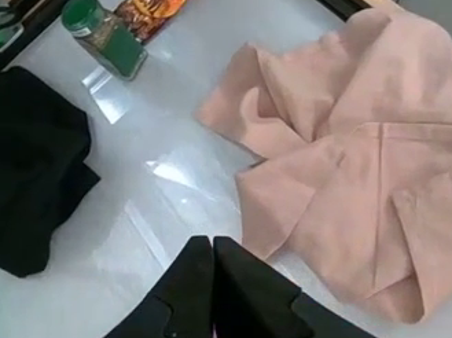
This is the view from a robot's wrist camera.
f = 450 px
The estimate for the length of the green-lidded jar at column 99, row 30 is 109 mm.
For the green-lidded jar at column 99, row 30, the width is 47 mm.
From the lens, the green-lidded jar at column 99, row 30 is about 462 mm away.
